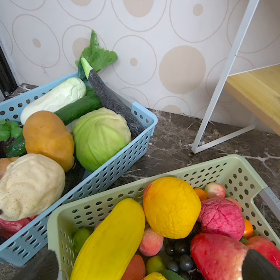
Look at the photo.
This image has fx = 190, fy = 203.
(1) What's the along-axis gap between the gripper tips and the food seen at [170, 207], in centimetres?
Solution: Roughly 10.6 cm.
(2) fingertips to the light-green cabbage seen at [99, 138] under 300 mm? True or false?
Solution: True
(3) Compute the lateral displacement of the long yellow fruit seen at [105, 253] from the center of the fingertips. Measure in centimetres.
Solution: Estimate: 4.2 cm left.
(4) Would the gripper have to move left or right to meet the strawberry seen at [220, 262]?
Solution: Pretty sure it's right.
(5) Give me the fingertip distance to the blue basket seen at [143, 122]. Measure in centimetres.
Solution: About 28.4 cm.
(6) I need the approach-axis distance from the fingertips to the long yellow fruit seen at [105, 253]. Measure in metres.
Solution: Still 0.070 m.
